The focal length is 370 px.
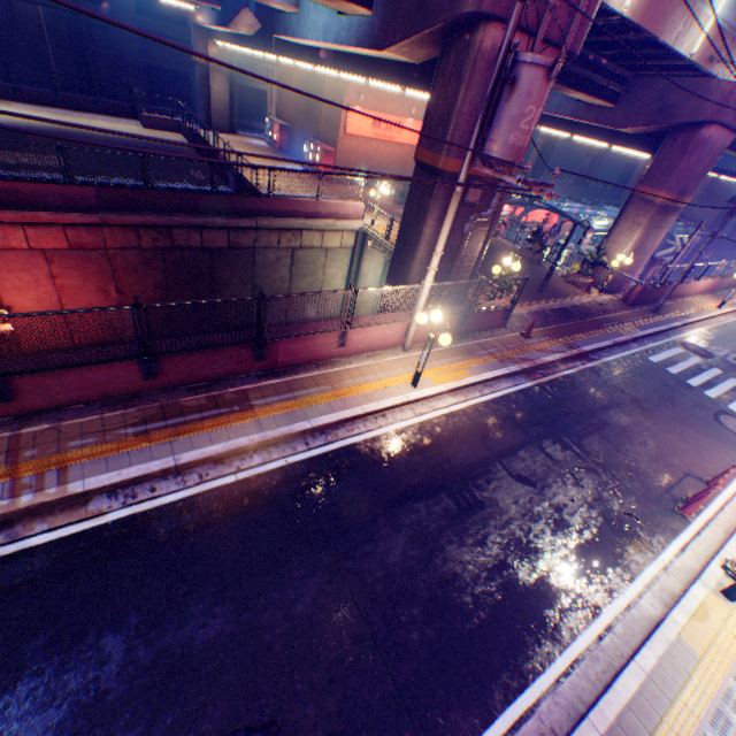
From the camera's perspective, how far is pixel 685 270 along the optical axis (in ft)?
58.2

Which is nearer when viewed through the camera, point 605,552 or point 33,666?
point 33,666

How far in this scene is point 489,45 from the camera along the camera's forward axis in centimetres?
866

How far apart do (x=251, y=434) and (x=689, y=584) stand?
30.3 feet

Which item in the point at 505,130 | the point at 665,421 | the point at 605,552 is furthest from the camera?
the point at 665,421

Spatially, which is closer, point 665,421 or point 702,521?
point 702,521

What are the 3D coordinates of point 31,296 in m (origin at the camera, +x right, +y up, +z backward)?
(-13.49, 2.88, -14.76)

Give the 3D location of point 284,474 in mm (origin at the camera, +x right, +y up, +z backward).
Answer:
(-1674, -2135, -7387)

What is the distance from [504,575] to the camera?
6.69m

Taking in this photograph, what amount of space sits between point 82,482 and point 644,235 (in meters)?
24.2

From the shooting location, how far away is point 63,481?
243 inches

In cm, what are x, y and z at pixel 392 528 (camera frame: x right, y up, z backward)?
(47, -303, -696)

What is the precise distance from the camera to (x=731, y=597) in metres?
6.94

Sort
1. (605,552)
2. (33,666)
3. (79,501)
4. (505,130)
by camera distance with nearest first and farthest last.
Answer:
(33,666), (79,501), (505,130), (605,552)

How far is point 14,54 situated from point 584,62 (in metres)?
44.3

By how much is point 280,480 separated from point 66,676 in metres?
3.73

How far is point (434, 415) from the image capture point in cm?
970

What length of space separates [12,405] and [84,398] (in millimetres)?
1055

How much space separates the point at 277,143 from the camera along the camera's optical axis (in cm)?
3153

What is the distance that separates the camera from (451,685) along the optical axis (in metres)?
5.25

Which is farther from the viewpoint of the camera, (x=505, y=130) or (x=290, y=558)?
(x=505, y=130)

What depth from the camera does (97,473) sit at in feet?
21.0

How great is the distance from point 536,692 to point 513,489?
143 inches
